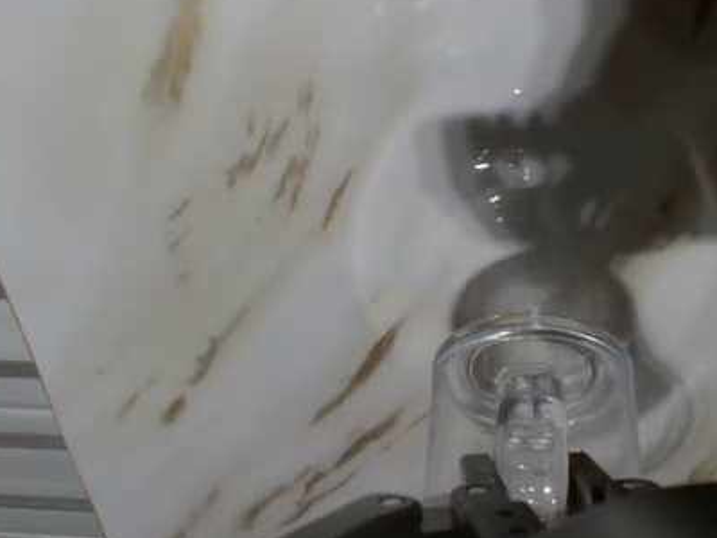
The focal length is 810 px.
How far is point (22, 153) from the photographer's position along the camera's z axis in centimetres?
32.4

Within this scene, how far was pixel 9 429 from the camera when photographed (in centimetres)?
40.9

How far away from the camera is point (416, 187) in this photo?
309mm

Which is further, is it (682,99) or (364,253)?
(364,253)

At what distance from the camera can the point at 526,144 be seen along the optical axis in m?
0.295

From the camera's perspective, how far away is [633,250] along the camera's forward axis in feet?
1.020

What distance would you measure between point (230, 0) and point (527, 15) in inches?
3.98

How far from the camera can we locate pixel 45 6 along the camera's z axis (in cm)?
29.2

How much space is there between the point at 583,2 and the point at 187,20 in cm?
13.5

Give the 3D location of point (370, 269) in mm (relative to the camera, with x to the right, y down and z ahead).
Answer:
(5, 0, 330)

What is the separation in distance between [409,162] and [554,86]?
0.059 m

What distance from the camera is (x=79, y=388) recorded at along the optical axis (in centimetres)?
38.5

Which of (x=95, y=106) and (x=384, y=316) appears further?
(x=384, y=316)

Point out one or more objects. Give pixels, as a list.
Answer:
- glass mug (535,390)

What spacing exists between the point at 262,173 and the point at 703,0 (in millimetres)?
166

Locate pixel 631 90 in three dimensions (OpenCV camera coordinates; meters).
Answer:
(0.095, -0.062, 0.280)

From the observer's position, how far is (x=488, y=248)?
0.318 m

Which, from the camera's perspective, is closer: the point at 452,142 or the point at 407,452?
the point at 452,142
